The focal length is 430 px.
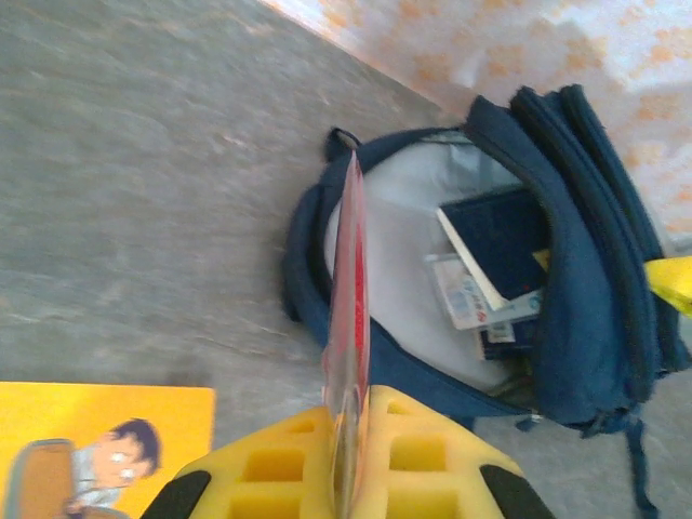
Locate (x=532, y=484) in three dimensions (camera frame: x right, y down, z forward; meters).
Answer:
(0.203, 0.237, 0.445)

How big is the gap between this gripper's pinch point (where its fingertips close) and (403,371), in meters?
0.261

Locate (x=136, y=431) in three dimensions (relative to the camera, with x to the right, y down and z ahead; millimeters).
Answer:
(-137, 116, 284)

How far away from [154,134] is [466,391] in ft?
1.171

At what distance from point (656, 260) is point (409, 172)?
8.58 inches

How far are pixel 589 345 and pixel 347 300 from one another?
285 mm

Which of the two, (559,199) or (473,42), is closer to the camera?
(559,199)

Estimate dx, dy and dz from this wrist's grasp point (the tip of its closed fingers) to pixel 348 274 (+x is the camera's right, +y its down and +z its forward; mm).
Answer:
(0, -32, -5)

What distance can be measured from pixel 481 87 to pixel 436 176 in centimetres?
25.2

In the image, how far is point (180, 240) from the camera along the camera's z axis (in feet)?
1.192

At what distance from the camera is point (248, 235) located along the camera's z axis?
39.6 centimetres

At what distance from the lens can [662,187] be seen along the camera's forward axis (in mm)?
703

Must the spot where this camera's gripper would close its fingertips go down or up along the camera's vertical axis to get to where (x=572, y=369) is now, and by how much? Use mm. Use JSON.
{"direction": "down", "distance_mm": 45}

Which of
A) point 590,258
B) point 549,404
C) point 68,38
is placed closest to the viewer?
point 590,258

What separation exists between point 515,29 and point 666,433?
22.79 inches

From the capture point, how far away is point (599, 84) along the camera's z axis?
56.1 cm

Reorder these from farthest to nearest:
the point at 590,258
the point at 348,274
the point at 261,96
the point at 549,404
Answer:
the point at 261,96
the point at 549,404
the point at 590,258
the point at 348,274

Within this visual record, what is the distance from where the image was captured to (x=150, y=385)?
31.3 centimetres

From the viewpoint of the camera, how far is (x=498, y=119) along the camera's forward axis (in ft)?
1.053

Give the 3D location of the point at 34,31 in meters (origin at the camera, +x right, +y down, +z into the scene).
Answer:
(-0.269, -0.201, 0.370)

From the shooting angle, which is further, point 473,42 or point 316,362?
point 473,42

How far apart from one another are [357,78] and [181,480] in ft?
1.844

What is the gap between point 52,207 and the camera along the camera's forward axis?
1.068 ft

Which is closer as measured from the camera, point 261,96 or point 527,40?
point 261,96

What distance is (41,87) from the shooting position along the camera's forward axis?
0.356 metres

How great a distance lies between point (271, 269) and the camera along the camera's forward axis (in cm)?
39.4

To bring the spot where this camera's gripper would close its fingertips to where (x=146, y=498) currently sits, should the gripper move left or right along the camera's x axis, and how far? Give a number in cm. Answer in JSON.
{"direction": "left", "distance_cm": 12.7}
